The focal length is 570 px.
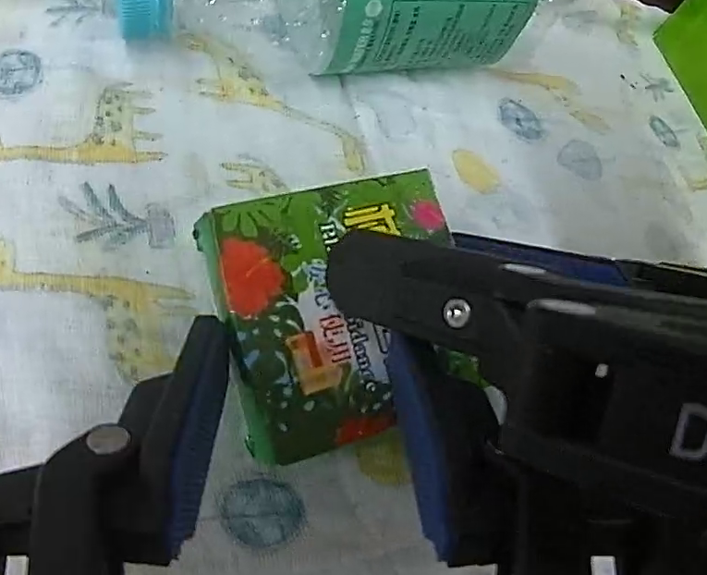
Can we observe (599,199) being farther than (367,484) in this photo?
Yes

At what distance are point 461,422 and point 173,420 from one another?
0.046 m

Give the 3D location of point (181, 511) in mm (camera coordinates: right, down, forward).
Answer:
(-25, 35, 78)

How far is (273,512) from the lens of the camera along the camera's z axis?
12.5cm

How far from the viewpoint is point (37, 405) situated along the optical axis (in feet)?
0.377

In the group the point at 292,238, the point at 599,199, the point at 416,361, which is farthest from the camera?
the point at 599,199

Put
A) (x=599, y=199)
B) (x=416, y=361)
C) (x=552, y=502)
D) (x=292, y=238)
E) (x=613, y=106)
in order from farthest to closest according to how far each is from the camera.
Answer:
(x=613, y=106) > (x=599, y=199) > (x=292, y=238) > (x=416, y=361) > (x=552, y=502)

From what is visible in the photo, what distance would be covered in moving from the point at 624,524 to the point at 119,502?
72 mm

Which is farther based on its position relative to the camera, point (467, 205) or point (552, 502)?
point (467, 205)

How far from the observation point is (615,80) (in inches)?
9.82

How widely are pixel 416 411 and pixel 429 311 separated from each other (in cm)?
1.7

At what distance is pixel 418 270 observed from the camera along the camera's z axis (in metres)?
0.097

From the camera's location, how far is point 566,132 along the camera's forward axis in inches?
8.52

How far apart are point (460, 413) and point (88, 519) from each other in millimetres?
59

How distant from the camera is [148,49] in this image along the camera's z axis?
161 millimetres

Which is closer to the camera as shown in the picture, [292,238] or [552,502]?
[552,502]

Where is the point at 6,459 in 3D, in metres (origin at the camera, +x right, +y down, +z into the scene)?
(-0.077, 0.043, 0.107)

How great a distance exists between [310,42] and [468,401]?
0.378 feet

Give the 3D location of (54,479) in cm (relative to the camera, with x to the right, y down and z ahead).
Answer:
(-4.2, 2.9, 7.0)

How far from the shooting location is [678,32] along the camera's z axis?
0.270m

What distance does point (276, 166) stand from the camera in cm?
16.3

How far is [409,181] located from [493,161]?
6.6 cm

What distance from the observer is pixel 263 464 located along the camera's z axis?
5.09 inches
